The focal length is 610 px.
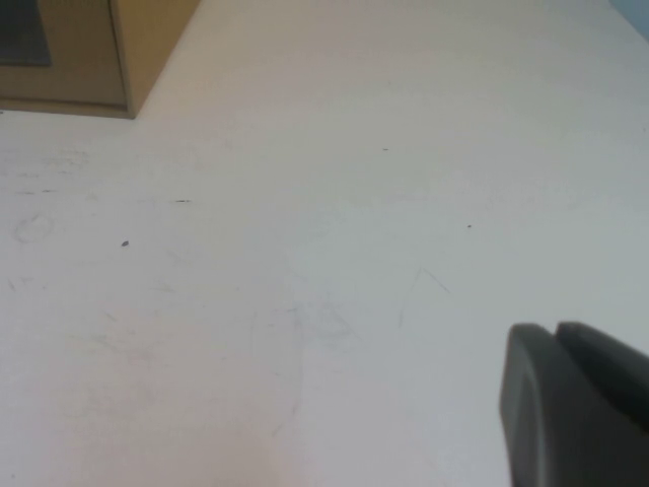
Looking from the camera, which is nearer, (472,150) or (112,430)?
(112,430)

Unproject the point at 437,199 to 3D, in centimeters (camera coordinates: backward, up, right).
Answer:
(-38.3, 3.2, 7.6)

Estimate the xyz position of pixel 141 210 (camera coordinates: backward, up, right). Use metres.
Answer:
(-0.359, 0.023, -0.102)

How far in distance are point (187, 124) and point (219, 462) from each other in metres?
0.27

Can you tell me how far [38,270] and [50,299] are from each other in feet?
0.08

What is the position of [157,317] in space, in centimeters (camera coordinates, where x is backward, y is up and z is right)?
(-29.7, -3.2, -7.7)

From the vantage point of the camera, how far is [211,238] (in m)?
0.34

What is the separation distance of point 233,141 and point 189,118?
0.151ft

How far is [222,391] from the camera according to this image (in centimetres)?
26.6

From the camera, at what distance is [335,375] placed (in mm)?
275

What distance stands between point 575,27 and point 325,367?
1.669 ft

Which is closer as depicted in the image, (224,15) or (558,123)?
(558,123)

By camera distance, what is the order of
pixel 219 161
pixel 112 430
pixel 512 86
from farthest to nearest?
pixel 512 86
pixel 219 161
pixel 112 430

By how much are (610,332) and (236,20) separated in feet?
1.47

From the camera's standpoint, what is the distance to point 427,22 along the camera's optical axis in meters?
0.61

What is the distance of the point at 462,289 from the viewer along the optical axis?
1.056 ft

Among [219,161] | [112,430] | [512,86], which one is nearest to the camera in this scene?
[112,430]

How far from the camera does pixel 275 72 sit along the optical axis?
51.0 cm

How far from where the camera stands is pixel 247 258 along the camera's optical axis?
0.33m

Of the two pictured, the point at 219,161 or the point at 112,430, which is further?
the point at 219,161

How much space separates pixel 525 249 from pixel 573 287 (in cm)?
3.5

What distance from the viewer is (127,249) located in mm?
333

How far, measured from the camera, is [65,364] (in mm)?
273
